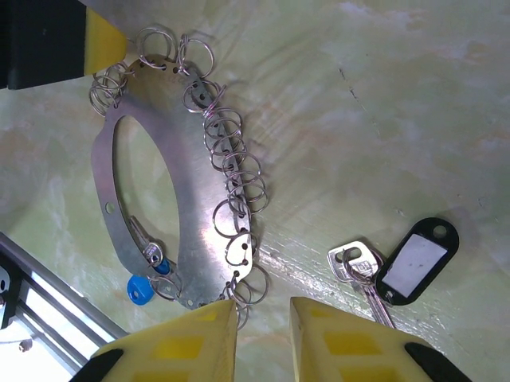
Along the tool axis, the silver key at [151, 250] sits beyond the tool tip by 11 cm.
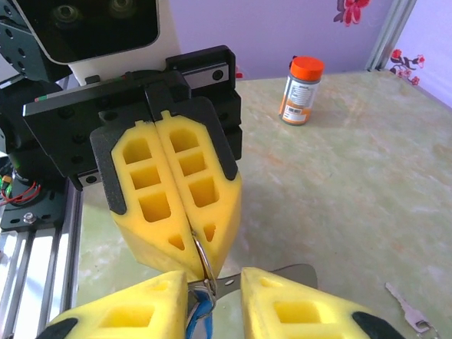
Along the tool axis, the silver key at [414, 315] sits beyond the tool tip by 14 cm.
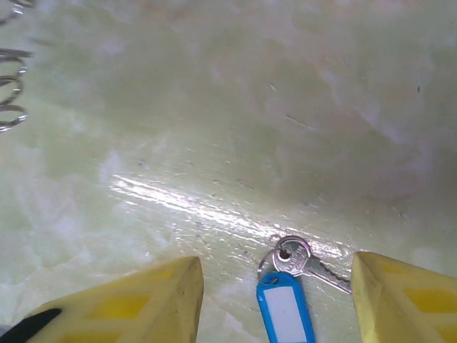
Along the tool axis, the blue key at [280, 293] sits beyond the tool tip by 4 cm.
